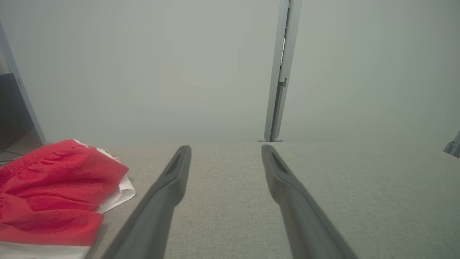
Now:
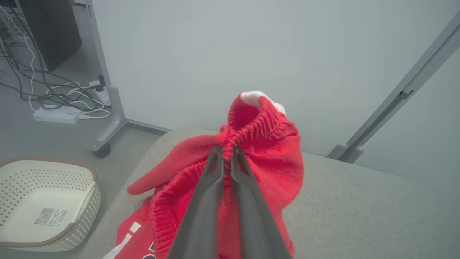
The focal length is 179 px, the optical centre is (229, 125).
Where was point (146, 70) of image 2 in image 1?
[74, 118]
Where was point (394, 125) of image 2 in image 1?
[291, 110]
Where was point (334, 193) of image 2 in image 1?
[206, 156]
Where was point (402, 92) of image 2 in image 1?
[279, 82]
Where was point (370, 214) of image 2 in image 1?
[233, 161]
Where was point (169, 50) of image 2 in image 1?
[88, 97]
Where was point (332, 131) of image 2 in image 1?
[247, 130]
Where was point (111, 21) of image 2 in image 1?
[38, 85]
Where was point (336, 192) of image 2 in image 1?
[208, 154]
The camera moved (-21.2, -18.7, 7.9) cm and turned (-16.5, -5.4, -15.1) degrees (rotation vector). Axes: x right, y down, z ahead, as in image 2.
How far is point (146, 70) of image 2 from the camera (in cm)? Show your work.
Match in image 1: (74, 118)
Lens distortion: too large to triangulate
Estimated depth ≈ 59.8 cm
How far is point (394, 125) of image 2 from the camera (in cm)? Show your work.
Match in image 1: (291, 110)
Lens distortion: too large to triangulate
Estimated depth ≈ 59.9 cm
